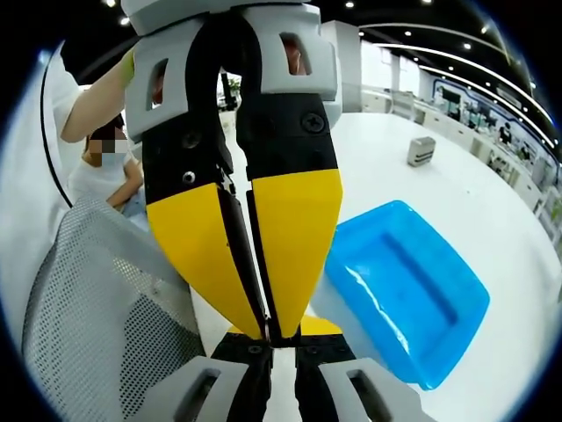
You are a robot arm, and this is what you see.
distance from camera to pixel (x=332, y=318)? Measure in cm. 15.5 cm
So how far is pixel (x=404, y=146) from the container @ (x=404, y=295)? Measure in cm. 50.0 cm
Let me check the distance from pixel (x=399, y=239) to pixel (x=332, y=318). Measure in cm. 12.8 cm
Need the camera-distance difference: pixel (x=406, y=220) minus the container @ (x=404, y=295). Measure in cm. 2.6 cm
